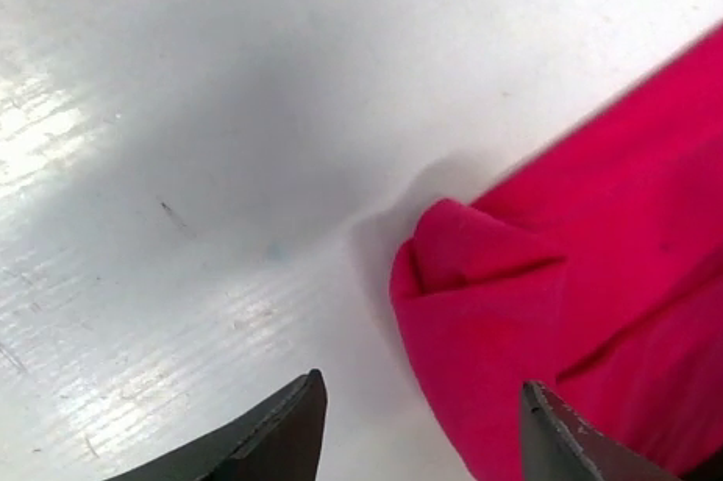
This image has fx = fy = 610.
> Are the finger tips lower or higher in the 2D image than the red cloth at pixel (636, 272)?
Lower.
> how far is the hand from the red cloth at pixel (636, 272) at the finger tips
6.5 inches.
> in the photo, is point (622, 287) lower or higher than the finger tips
Higher.
